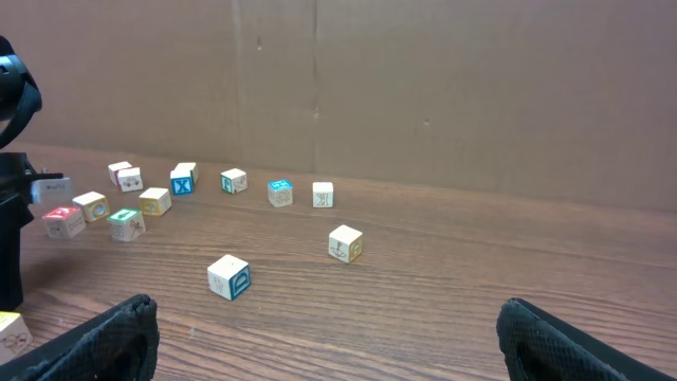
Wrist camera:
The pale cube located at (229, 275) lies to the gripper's left.
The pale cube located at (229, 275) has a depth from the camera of 0.34 metres.
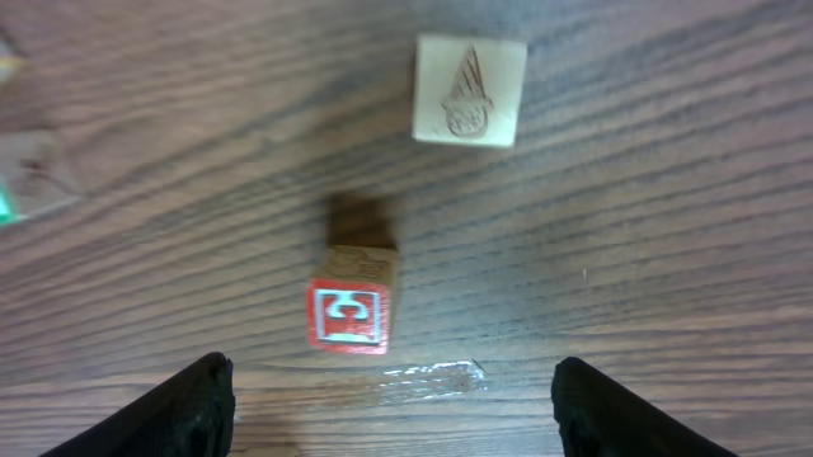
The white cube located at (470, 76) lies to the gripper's right.
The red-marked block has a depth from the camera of 0.14 metres.
